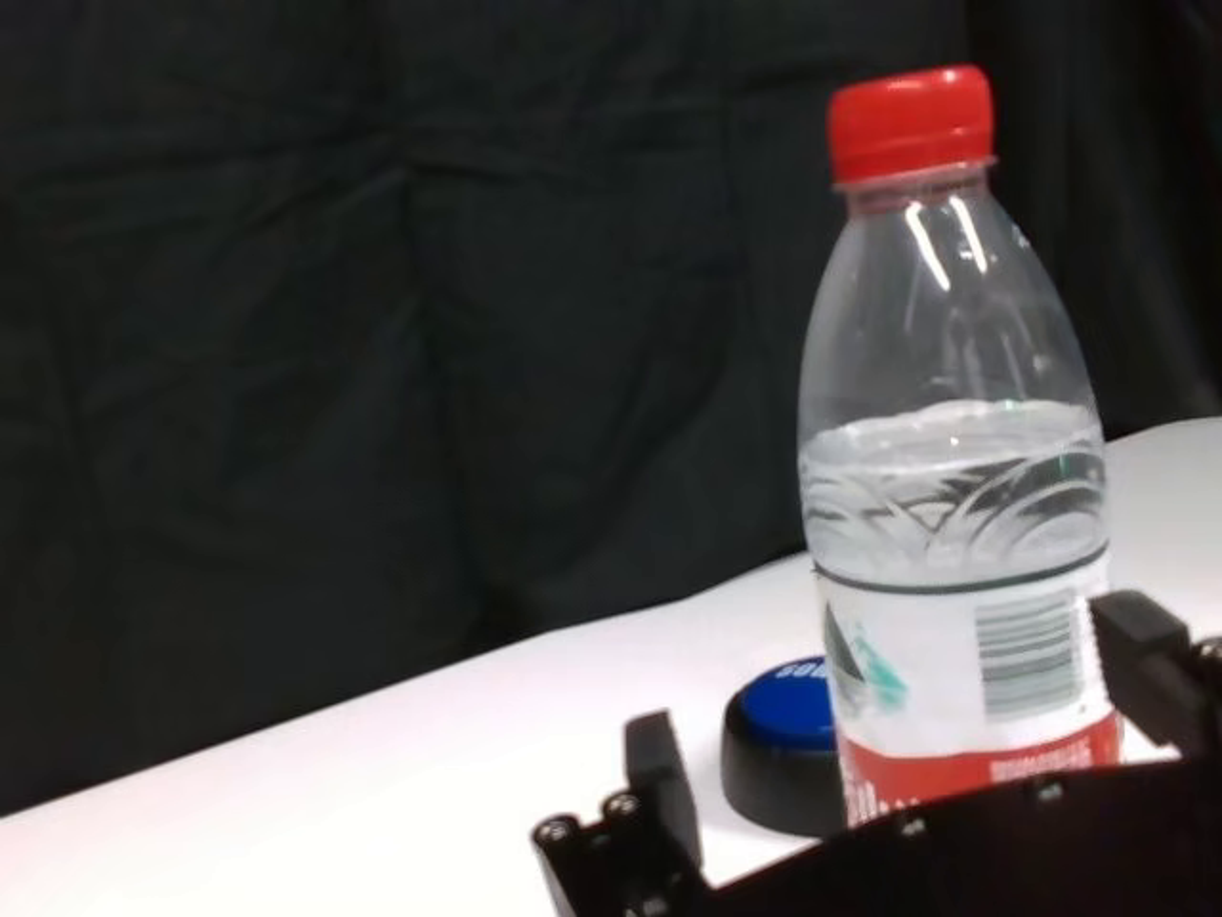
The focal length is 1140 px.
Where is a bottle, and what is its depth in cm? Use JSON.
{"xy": [951, 472], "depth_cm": 22.7}
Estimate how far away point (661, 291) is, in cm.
60.6
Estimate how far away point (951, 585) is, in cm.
22.9
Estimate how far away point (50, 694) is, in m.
0.508
